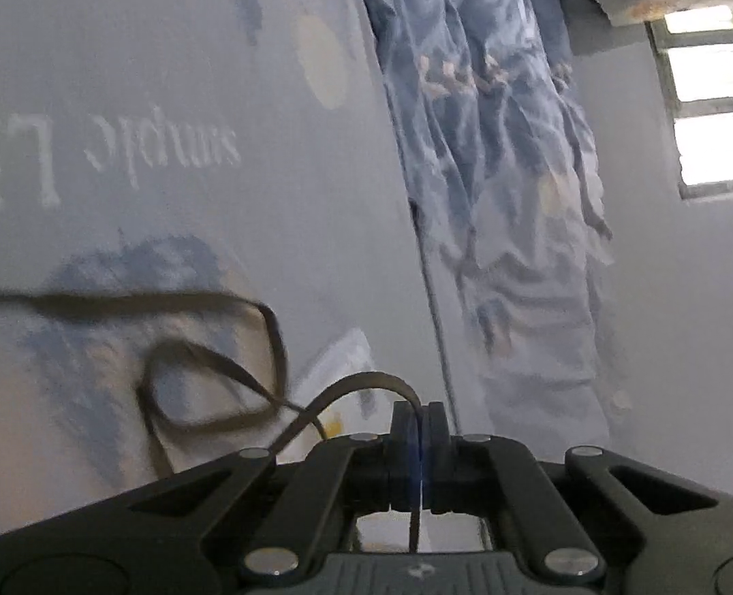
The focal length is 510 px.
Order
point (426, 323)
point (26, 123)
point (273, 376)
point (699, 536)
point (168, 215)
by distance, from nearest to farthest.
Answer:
point (699, 536) → point (26, 123) → point (168, 215) → point (273, 376) → point (426, 323)

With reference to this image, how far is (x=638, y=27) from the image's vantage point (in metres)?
1.056

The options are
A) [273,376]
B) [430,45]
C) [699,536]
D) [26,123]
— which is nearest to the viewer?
[699,536]

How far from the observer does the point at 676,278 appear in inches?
47.05

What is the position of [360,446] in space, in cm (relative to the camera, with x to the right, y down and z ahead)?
(-0.2, 3.1, 10.4)

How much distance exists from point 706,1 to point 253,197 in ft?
4.330

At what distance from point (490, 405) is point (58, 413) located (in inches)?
27.75

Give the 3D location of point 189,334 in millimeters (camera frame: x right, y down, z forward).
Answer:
(-74, 15, 202)

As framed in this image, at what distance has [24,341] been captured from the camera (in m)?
0.129

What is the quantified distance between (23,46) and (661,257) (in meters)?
1.397

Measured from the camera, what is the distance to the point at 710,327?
119.3 cm

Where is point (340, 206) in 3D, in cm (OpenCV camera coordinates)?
(-2.0, -6.6, 37.0)

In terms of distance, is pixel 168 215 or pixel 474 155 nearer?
pixel 168 215

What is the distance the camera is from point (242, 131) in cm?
25.9

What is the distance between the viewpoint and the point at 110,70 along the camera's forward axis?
169 millimetres

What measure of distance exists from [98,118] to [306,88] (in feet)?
0.665

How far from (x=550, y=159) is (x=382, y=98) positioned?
0.438m

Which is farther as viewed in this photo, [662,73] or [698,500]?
[662,73]

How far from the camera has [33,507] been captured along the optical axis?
119 millimetres

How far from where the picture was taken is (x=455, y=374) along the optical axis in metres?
0.614

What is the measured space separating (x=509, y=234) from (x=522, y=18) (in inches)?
19.27

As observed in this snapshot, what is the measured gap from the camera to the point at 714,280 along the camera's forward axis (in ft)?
3.815

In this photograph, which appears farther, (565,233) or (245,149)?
(565,233)
